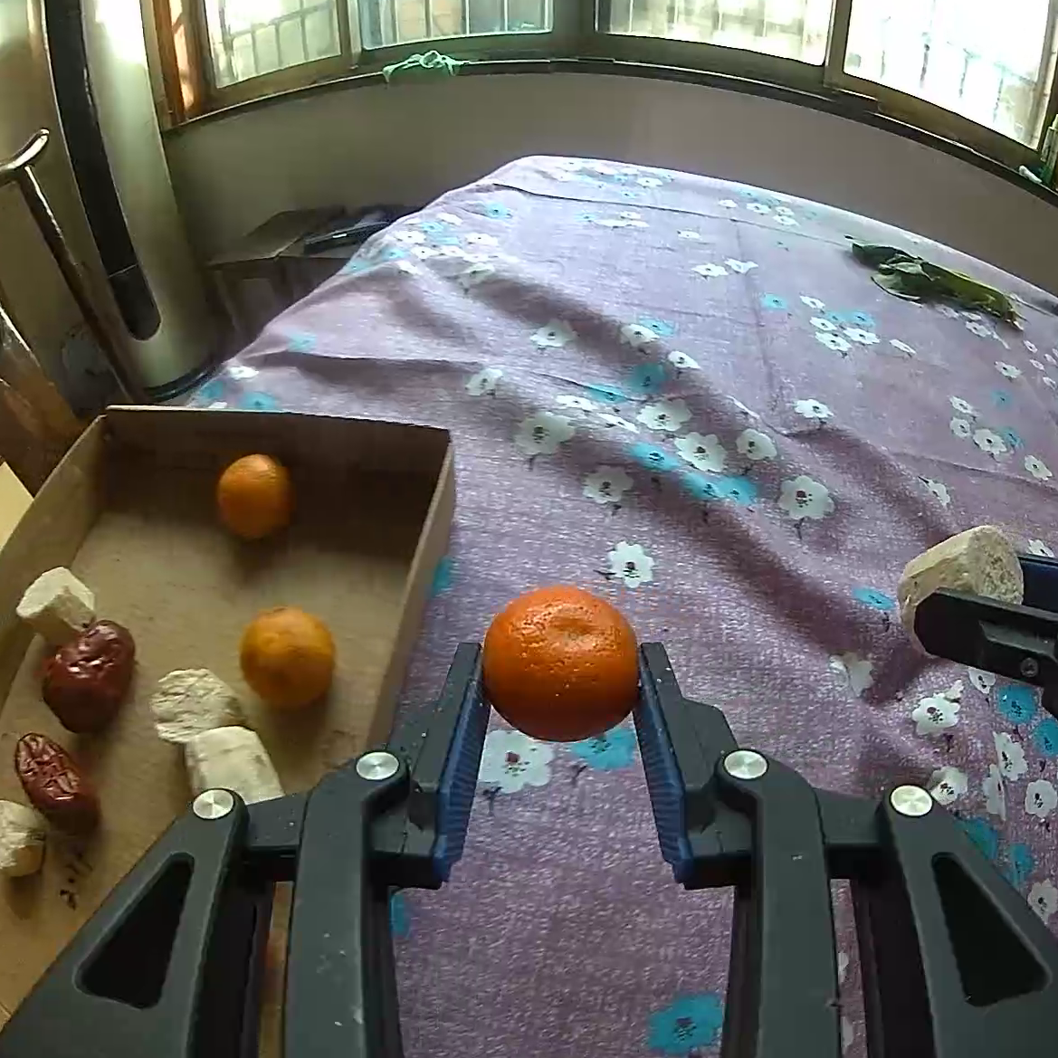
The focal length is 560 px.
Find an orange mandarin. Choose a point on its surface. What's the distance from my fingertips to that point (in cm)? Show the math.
Where the fingertips would meet: at (561, 659), depth ≈ 13.1 cm
Orange mandarin: at (561, 660), depth ≈ 10.4 cm
Forward = object depth - fingertip depth = 10.4 - 13.1 = -2.7 cm
Right of the fingertips ≈ 0.0 cm
Down from the fingertips ≈ -0.7 cm
Straight-line distance = √(forward² + right² + down²) = √((-2.7)² + 0.0² + (-0.7)²) = 2.8 cm
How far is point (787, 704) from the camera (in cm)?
18.1
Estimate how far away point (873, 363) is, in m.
0.331
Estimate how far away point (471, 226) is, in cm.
45.1
